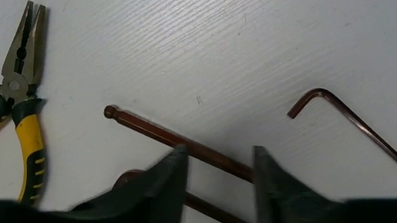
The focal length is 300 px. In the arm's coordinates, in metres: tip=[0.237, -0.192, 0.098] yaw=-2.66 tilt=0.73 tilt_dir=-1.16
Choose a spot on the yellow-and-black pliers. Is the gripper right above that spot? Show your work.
Yellow-and-black pliers: pixel (23, 111)
Spot straight below the gripper: (217, 122)
Offset right in the picture ~ -0.140 m
Offset up in the picture ~ 0.010 m
Picture right, in the arm's axes = (cos(yaw), sin(yaw)) = (cos(-2.66), sin(-2.66)) = (-0.886, -0.463)
Picture up, in the arm's axes = (-sin(yaw), cos(yaw)) = (0.463, -0.886)
Move = offset right * picture right + offset up * picture up = -0.140 * (-0.886, -0.463) + 0.010 * (0.463, -0.886) = (0.129, 0.056) m
Goal = tip + move = (0.237, -0.192) + (0.129, 0.056) = (0.366, -0.136) m
Distance to move = sqrt(0.129**2 + 0.056**2) = 0.141 m
Lined up (within 0.02 m)? 0.141 >= 0.02, so no
